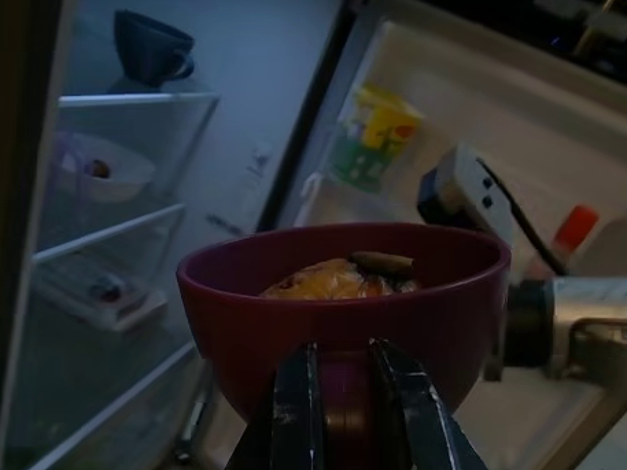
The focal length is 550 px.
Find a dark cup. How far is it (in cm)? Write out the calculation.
Pixel: (152, 47)
Opposite edges: (114, 38), (192, 68)
Apparent size = √((192 - 114)² + (68 - 38)²) = 84 px
True size ≈ 9.1 cm
Distance = focal length · true size / apparent size = 550 · 9.1 / 84 = 59.6 cm
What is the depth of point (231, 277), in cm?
19.5
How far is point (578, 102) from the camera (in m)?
0.59
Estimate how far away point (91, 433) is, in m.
0.71
